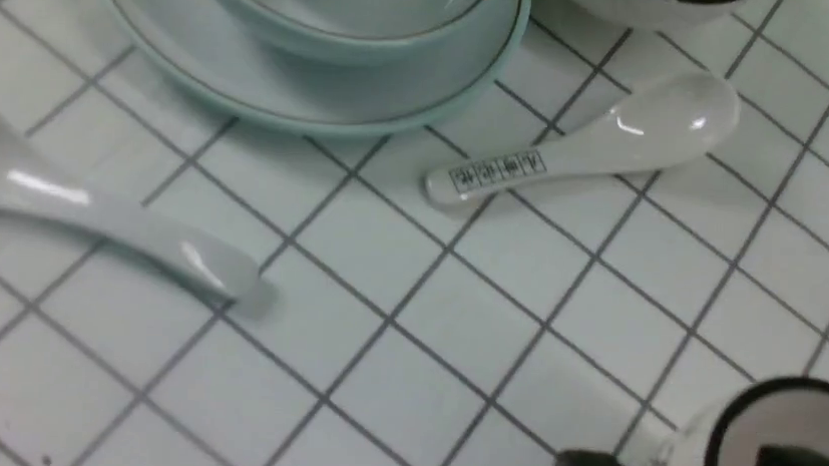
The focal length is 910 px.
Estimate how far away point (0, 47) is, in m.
0.333
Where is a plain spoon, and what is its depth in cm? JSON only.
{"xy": [675, 119], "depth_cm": 37.0}
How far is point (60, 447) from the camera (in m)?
0.288
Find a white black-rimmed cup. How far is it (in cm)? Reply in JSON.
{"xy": [795, 412], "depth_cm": 27.6}
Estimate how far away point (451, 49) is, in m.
0.361
